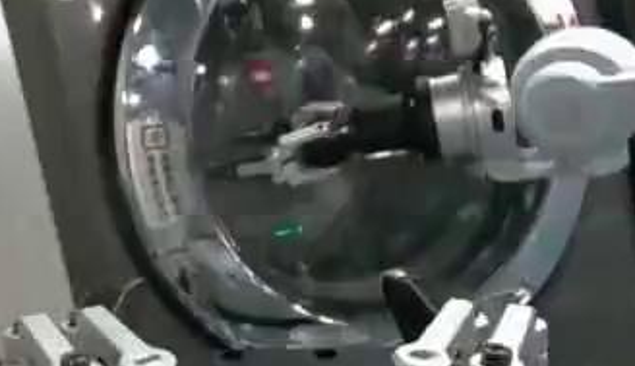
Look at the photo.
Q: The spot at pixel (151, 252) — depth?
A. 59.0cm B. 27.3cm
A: A. 59.0cm
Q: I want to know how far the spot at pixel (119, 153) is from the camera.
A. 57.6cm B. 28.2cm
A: A. 57.6cm
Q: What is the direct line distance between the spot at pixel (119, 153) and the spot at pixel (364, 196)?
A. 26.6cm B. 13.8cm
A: A. 26.6cm
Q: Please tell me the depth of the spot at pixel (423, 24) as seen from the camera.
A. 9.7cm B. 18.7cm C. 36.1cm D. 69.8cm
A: D. 69.8cm
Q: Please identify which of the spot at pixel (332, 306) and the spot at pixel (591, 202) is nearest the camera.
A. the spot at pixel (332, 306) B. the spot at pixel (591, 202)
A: A. the spot at pixel (332, 306)
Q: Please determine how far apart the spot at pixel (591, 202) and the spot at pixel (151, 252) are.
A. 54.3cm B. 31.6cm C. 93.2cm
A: A. 54.3cm
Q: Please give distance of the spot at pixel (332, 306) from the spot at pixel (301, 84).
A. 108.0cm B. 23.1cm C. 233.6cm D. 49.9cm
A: B. 23.1cm
